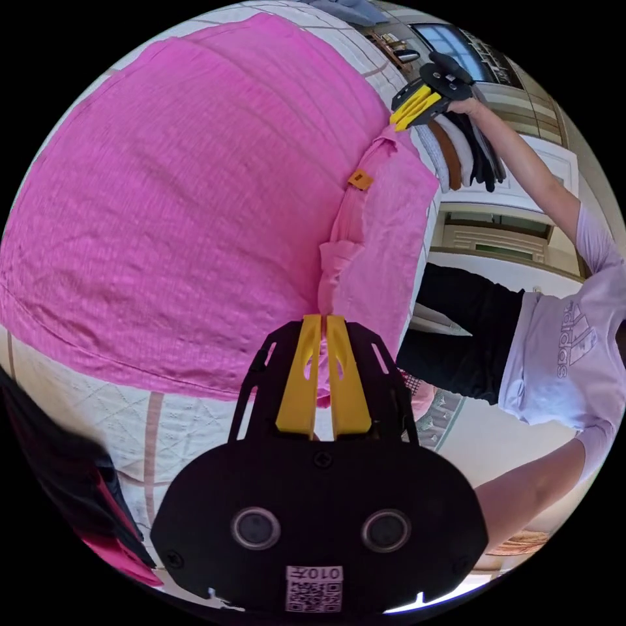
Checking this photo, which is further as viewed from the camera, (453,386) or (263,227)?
(453,386)

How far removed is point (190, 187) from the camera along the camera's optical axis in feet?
0.377

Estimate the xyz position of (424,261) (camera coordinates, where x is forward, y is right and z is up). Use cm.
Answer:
(53.5, 36.8, 19.7)

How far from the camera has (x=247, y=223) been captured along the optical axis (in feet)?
0.522

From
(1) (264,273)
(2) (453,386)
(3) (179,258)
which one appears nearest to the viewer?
(3) (179,258)

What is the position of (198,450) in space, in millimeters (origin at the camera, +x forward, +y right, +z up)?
(168, -152, -169)

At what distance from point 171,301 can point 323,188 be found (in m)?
0.216

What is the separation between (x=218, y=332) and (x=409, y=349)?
657 mm

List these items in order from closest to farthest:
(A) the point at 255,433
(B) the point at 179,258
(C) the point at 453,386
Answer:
(A) the point at 255,433 → (B) the point at 179,258 → (C) the point at 453,386

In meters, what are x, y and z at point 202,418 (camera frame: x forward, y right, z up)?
(0.170, -0.134, -0.117)

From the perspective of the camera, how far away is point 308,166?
0.180 m

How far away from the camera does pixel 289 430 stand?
0.200 feet

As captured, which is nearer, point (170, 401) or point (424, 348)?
point (170, 401)

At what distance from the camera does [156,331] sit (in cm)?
12.8

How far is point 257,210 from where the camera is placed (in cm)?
16.1

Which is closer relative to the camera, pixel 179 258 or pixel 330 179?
pixel 179 258

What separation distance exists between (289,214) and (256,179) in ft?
0.177

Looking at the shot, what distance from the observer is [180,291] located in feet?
0.449

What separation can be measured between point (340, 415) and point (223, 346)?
0.499ft

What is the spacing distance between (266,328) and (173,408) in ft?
0.463

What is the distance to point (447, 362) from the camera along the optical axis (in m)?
0.528

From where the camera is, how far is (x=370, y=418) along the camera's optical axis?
64mm

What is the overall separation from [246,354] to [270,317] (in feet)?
0.162
